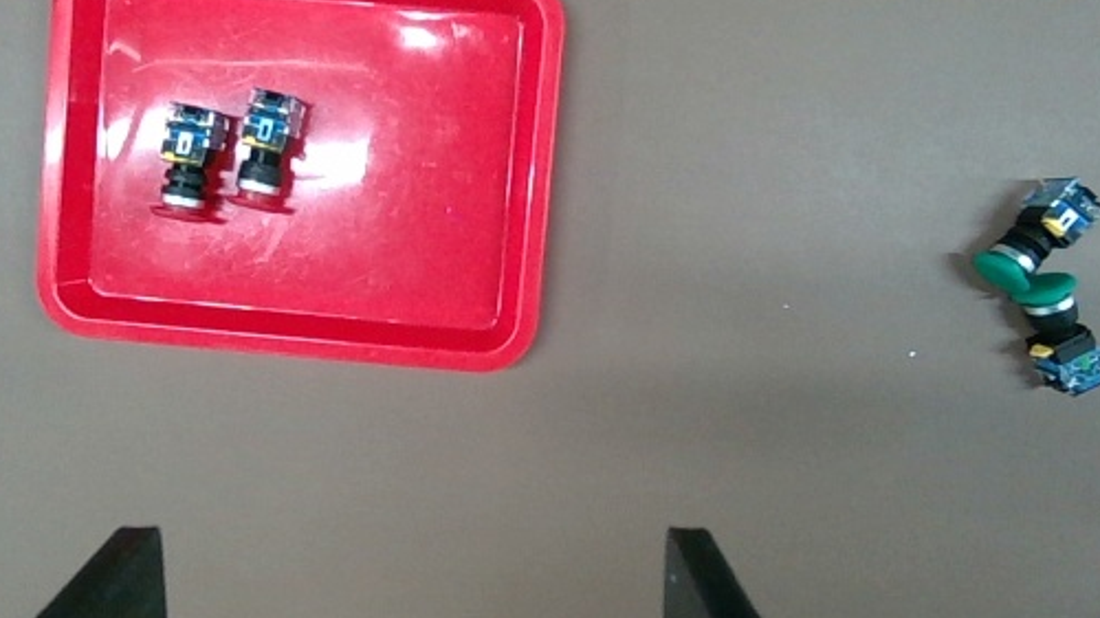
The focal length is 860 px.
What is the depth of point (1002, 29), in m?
0.582
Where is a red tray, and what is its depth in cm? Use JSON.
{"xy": [416, 161], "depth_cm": 58.6}
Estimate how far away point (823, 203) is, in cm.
58.9
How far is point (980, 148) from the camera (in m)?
0.587
